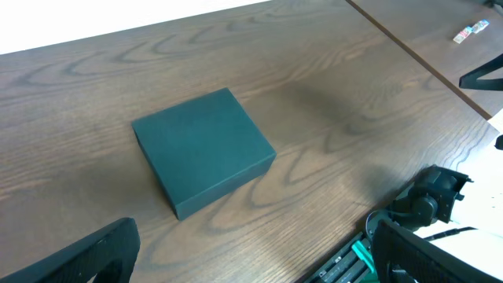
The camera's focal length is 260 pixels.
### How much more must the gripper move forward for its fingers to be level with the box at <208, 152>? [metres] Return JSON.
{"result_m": 0.326}

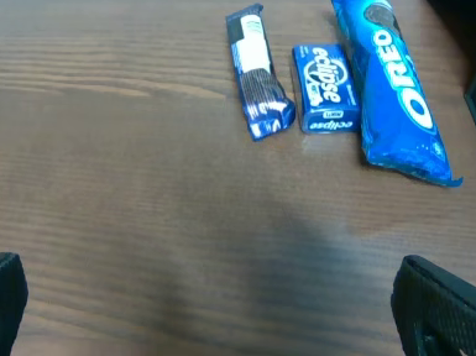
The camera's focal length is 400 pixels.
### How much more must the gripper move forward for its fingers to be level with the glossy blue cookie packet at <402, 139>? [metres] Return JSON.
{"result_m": 0.138}

